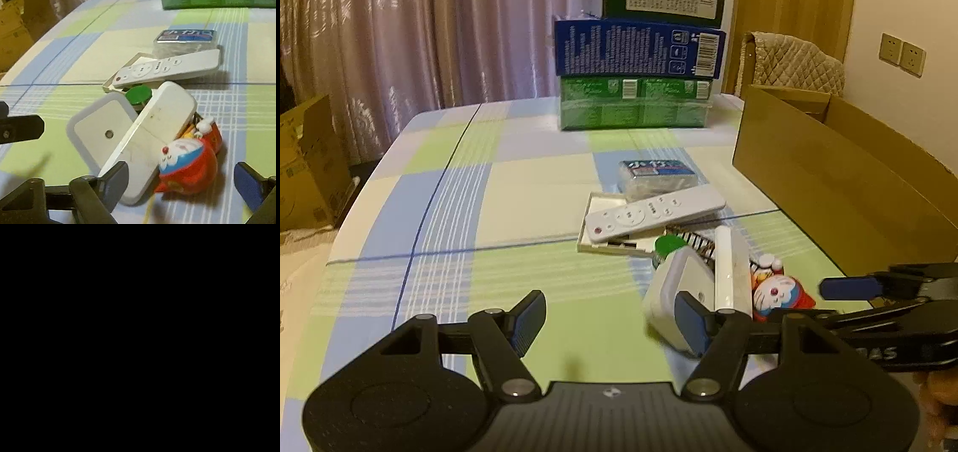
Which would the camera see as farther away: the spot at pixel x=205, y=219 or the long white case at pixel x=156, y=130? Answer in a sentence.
The long white case at pixel x=156, y=130 is further.
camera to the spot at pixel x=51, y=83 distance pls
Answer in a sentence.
I'd estimate 39.7 centimeters.
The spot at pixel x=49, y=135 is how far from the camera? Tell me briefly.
Estimated at 29.7 centimeters.
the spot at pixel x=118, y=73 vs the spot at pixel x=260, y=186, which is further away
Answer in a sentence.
The spot at pixel x=118, y=73 lies farther out.
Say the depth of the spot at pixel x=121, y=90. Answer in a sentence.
The spot at pixel x=121, y=90 sits about 32.3 centimeters away.
